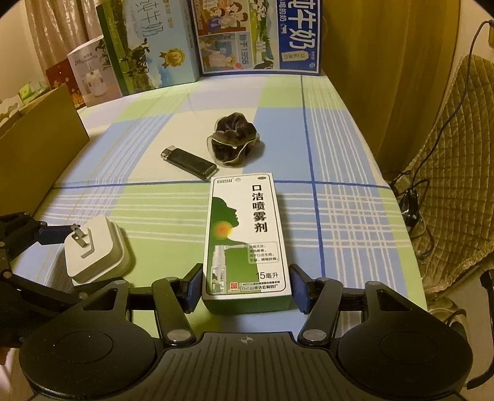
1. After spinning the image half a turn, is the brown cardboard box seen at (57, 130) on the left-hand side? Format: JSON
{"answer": "no"}
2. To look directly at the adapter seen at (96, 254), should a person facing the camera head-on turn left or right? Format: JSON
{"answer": "right"}
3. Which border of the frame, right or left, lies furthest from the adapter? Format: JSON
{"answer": "right"}
